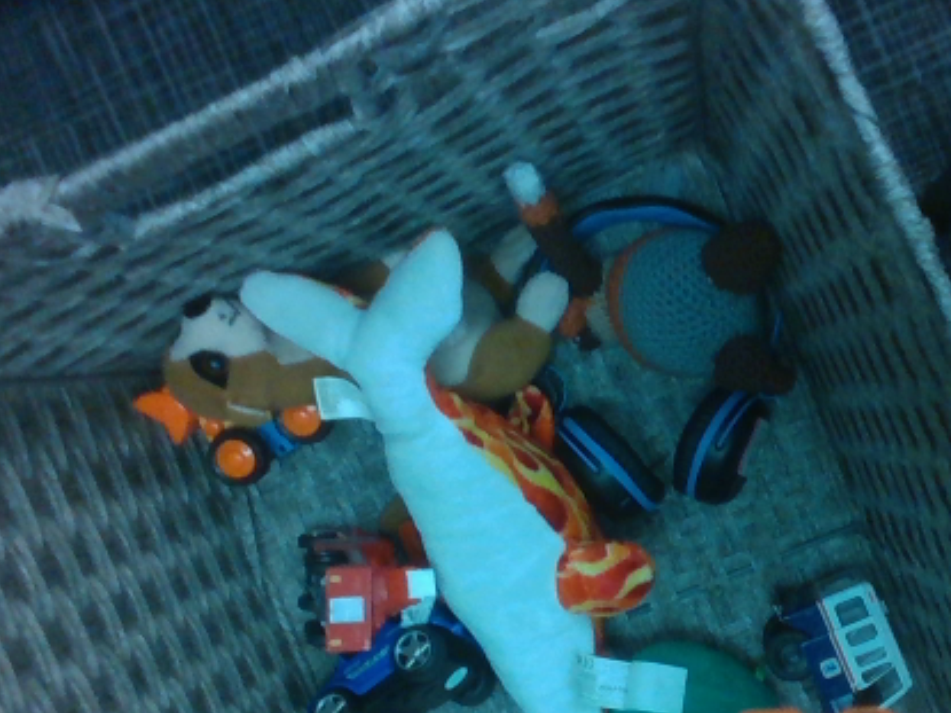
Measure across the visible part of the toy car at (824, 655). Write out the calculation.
True size ≈ 5.6 cm
Edges: (776, 675), (891, 628)
Size in pixels = √((891 - 776)² + (675 - 628)²) = 124 px
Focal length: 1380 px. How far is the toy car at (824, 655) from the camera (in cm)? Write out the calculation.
Distance = focal length · true size / size in pixels = 1380 · 5.6 / 124 = 62.3 cm
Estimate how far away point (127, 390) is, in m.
0.623
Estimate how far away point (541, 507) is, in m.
0.571
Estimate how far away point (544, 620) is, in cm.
58.1
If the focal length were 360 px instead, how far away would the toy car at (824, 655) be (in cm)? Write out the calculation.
Distance = focal length · true size / size in pixels = 360 · 5.6 / 124 = 16.3 cm
